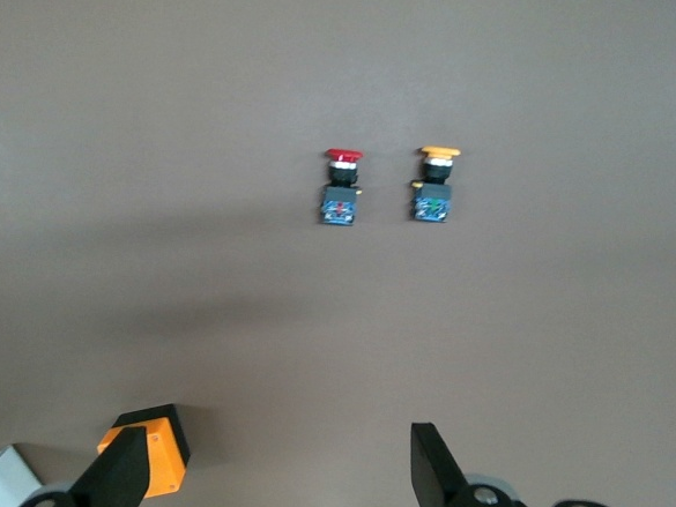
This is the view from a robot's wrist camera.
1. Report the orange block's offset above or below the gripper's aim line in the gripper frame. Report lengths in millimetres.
191 millimeters down
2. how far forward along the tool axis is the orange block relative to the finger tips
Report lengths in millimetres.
313 millimeters
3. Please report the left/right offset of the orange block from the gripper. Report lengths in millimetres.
146 millimeters to the left
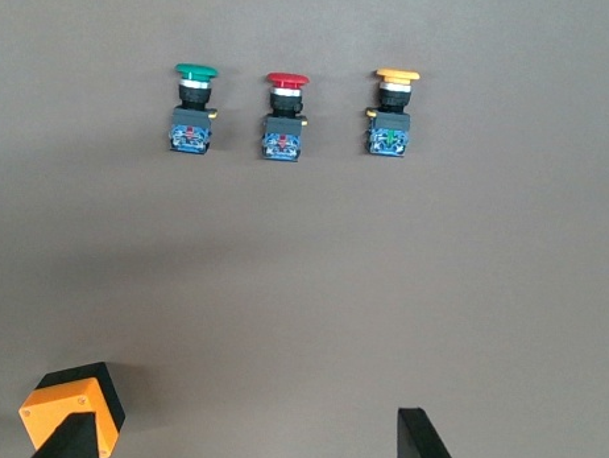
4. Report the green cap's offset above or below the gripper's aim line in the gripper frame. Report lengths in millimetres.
167 millimeters up
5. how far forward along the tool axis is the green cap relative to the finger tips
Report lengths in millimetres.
304 millimeters
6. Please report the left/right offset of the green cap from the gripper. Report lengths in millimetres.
65 millimeters to the left
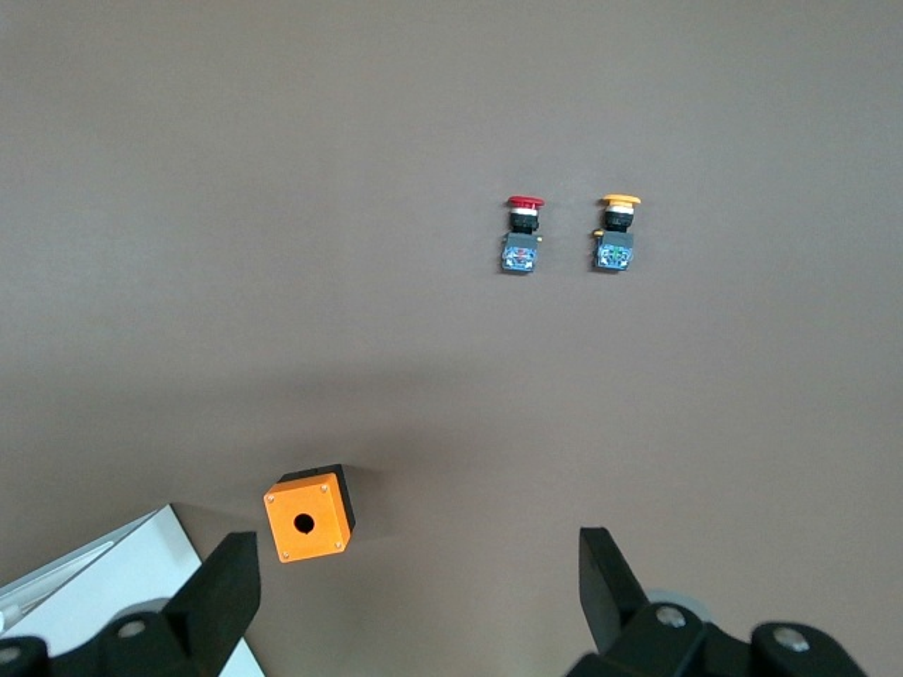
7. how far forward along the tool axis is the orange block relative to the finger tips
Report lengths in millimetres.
395 millimeters
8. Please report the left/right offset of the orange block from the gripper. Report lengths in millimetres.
140 millimeters to the left
